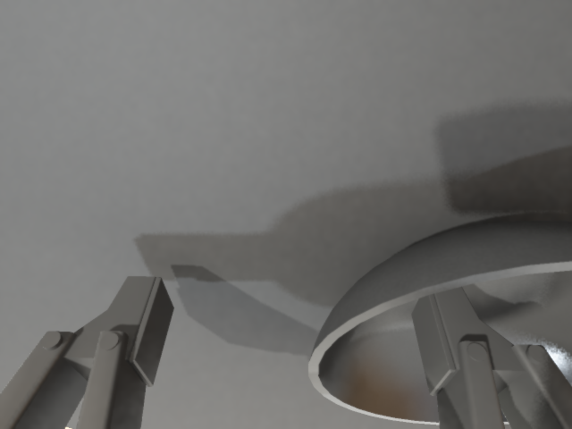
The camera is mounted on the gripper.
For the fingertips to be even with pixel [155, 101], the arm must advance 1.0 cm.
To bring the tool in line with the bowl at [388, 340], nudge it right.
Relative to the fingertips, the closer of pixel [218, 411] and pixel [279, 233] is pixel [279, 233].
